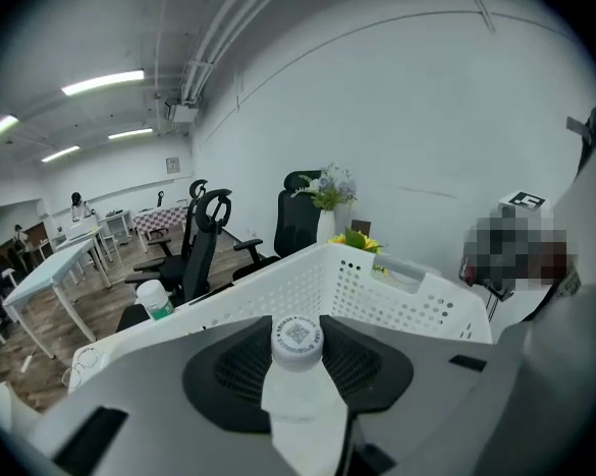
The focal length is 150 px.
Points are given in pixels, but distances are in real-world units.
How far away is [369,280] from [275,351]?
0.214 meters

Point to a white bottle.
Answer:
[298, 402]

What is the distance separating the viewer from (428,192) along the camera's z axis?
2.110 feet

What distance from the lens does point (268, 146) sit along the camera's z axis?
4.756 ft

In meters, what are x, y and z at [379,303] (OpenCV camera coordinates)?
(0.140, 0.112, 0.234)

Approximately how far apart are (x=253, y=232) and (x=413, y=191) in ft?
6.543

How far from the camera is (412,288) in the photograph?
0.453m

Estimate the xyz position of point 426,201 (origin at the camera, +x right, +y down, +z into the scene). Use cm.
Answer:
(67.1, -19.2, 66.3)

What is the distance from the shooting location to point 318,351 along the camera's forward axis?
0.076 m

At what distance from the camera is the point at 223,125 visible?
210.0cm

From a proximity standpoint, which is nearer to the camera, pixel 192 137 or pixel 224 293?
pixel 224 293

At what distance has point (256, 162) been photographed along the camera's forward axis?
66.13 inches

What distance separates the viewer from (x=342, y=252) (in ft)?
0.874

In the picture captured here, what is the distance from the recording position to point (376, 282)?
23.4 cm

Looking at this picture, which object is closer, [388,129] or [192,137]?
[388,129]

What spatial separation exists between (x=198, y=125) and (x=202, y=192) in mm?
3914

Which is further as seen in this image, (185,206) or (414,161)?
(185,206)

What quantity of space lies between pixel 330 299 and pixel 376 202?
782 millimetres
